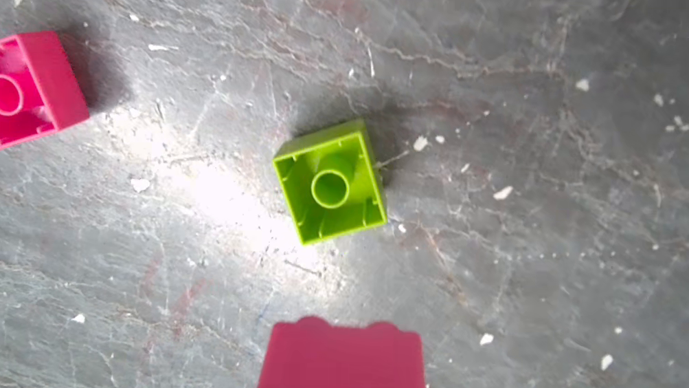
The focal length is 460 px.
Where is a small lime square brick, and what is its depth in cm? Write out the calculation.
Location: (323, 163)
Edges: (316, 132), (343, 235)
Span in pixels = sqrt((343 - 316)^2 + (235 - 132)^2) = 106 px
Physical span ≈ 3.5 cm
Depth = focal length * physical span / span in pixels = 460 * 3.5 / 106 = 15.2 cm
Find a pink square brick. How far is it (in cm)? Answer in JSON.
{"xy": [16, 91], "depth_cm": 16.2}
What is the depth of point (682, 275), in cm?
18.0
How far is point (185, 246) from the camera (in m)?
0.192
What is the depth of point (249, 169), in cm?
18.0
